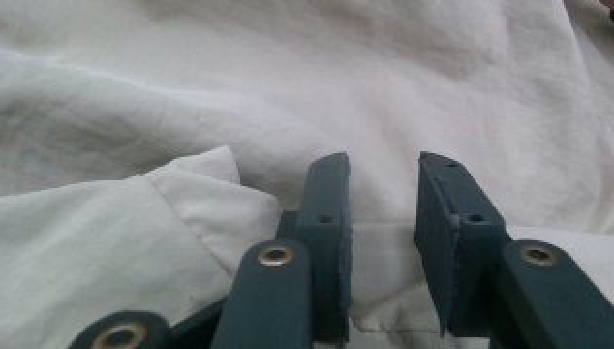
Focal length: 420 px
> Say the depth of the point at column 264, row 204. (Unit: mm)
96 millimetres
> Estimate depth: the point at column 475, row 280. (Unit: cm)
7.4 centimetres
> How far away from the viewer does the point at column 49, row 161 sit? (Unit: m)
0.102 metres
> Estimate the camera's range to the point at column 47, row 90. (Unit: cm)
10.1 centimetres
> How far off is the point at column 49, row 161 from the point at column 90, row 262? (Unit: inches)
1.3 inches
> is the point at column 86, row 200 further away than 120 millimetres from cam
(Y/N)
N
